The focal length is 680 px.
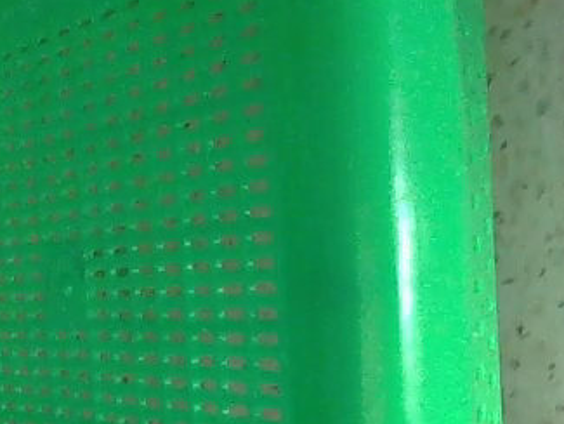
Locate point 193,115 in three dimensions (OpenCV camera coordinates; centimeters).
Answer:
(-2.3, -2.5, 19.4)

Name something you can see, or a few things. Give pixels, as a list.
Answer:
- green mesh basket (389, 306)

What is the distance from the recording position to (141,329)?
20.7 cm

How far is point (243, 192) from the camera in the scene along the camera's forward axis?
0.183 meters

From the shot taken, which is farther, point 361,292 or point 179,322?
point 179,322

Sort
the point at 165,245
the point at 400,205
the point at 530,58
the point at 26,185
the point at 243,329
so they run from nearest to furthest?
1. the point at 400,205
2. the point at 530,58
3. the point at 243,329
4. the point at 165,245
5. the point at 26,185

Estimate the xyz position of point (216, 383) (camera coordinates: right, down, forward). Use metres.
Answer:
(-0.018, 0.047, 0.186)

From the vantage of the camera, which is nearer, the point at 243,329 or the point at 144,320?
the point at 243,329

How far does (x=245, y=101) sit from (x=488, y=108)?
0.064 meters

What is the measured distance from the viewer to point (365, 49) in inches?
1.95

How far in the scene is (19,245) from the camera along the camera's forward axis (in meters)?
0.252

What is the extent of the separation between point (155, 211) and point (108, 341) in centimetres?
4.6

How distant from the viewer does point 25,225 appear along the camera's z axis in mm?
250

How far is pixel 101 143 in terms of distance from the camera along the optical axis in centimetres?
22.0

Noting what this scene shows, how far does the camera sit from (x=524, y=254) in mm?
147

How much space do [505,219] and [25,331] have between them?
17.6 centimetres

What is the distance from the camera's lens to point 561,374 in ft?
0.470

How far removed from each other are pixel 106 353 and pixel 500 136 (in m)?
0.138
